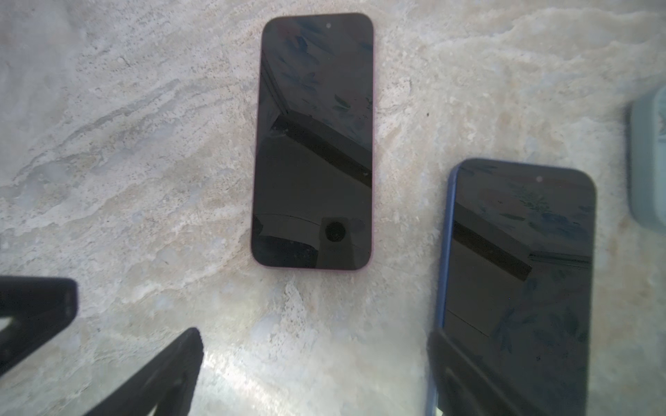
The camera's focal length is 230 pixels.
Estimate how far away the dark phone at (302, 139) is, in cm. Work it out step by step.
Physical span ≈ 6.9 cm
Endpoints: (257, 138), (372, 142)
Span in pixels = √((372 - 257)² + (142 - 138)²) = 115 px
Distance = focal length · physical span / span in pixels = 230 · 6.9 / 115 = 13.8 cm
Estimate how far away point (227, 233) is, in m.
0.146
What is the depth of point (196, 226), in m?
0.148
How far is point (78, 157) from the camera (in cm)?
16.1
